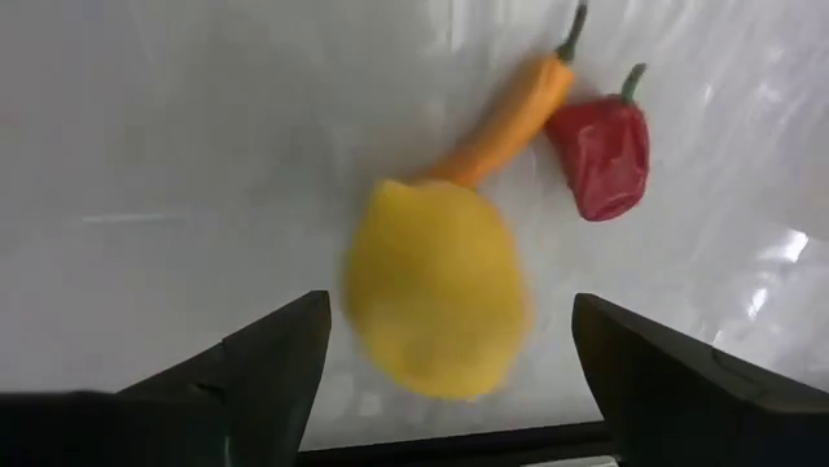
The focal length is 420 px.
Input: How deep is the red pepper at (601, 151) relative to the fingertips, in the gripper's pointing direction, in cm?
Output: It's 1.8 centimeters.
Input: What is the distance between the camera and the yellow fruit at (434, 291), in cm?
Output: Somewhere near 10.0 centimeters.
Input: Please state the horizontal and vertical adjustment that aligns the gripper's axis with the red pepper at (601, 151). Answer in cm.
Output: It's 3.9 centimeters to the right and 3.8 centimeters up in the gripper's frame.
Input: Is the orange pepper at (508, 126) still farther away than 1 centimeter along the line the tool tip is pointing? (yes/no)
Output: yes
